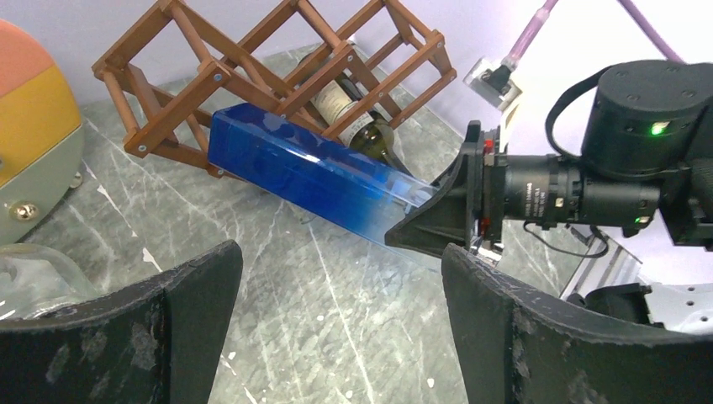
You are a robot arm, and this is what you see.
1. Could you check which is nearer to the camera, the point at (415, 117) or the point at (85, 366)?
The point at (85, 366).
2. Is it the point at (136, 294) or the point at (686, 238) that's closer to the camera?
The point at (136, 294).
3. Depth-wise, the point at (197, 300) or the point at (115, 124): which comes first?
The point at (197, 300).
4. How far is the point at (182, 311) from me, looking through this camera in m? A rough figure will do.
About 0.10 metres.
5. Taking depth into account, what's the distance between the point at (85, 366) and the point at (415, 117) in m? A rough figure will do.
About 0.75 metres.
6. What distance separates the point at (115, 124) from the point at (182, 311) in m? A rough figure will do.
About 0.57 metres.
